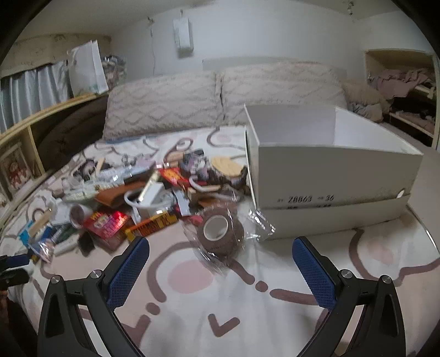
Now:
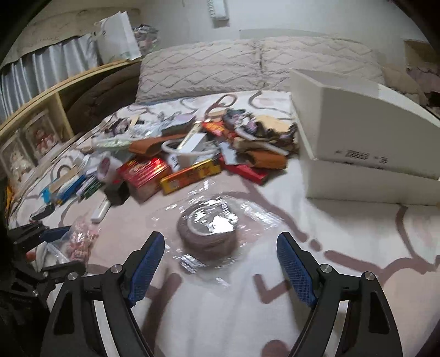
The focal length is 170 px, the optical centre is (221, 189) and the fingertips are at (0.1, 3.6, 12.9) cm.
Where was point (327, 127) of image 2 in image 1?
[267, 181]
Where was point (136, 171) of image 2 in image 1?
[101, 225]
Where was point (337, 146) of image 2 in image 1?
[279, 195]
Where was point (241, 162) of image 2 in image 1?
[194, 213]
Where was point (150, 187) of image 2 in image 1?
[117, 239]
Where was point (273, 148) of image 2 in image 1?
[224, 196]
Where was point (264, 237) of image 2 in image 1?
[215, 283]
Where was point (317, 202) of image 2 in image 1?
[267, 243]
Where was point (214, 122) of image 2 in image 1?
[172, 169]
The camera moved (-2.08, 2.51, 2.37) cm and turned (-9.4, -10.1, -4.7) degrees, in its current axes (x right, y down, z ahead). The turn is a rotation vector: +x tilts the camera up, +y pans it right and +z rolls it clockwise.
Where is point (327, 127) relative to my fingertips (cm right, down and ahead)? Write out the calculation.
Match in image 1: (267, 181)
Lens distortion: too large to triangulate
Estimated depth ≈ 11.5 cm
Right of the camera ≈ 8.9 cm
Down from the camera ≈ -5.2 cm
Offset = (right, down, depth) - fingertips = (8.9, -5.2, 11.5) - (0.1, 3.6, 12.9) = (8.8, -8.8, -1.4) cm
Is that point where the fingertips would close? no
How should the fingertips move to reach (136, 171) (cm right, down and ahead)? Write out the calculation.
Match in image 1: (101, 225)
Lens distortion: too large to triangulate
Estimated depth ≈ 21.3 cm
Right of the camera ≈ -11.8 cm
Down from the camera ≈ -2.5 cm
Offset = (right, down, depth) - fingertips = (-11.8, -2.5, 21.3) - (0.1, 3.6, 12.9) = (-11.9, -6.1, 8.4) cm
Is that point where the fingertips would close? no
